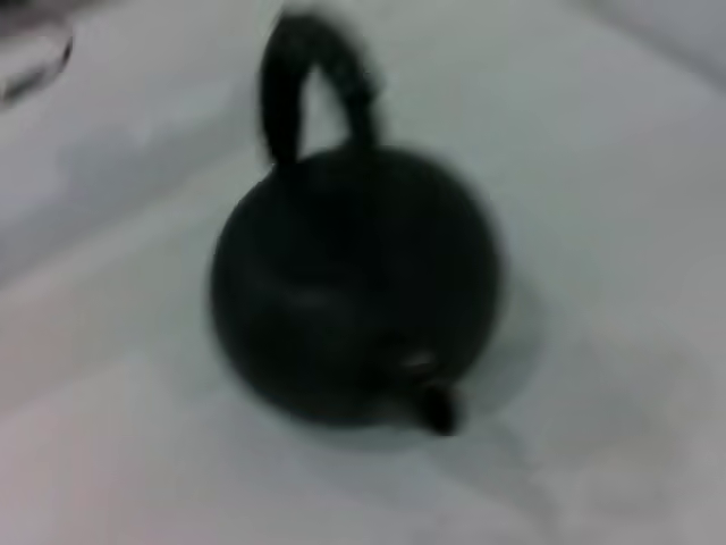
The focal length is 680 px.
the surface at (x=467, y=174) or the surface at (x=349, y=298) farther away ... the surface at (x=467, y=174)
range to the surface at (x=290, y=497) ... 11 inches
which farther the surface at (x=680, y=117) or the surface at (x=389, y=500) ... the surface at (x=680, y=117)
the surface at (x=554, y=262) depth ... 13 inches
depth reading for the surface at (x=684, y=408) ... 11 inches
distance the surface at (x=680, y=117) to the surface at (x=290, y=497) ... 11 inches
